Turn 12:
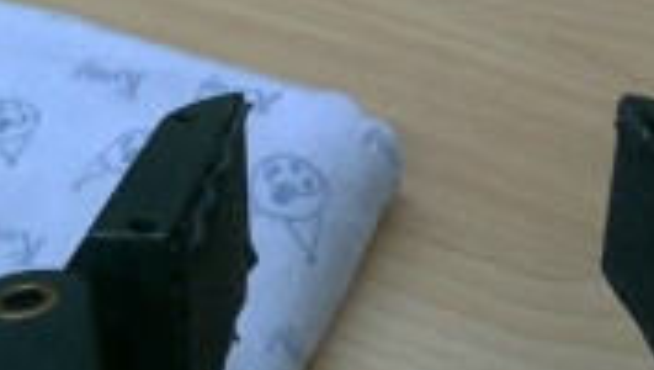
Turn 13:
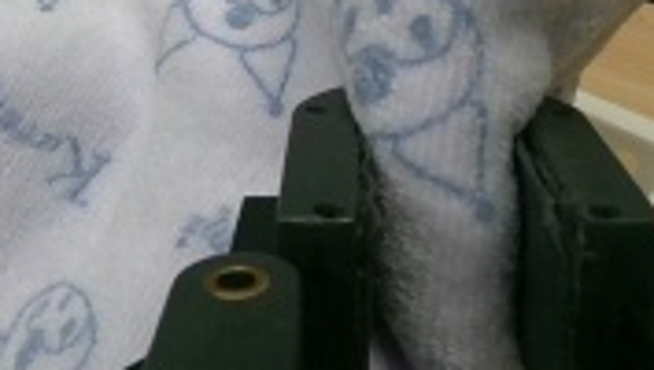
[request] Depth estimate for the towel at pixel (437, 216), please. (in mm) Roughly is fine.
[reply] 88
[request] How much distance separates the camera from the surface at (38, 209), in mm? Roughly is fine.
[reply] 109
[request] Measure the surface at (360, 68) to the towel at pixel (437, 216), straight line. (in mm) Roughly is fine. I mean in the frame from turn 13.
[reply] 19
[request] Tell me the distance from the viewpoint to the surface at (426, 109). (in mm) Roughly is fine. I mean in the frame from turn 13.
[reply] 88
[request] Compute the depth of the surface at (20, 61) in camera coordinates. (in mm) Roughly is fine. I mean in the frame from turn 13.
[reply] 115
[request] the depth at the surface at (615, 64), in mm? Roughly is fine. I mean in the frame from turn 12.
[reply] 275
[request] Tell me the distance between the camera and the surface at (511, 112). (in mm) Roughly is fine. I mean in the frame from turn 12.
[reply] 268
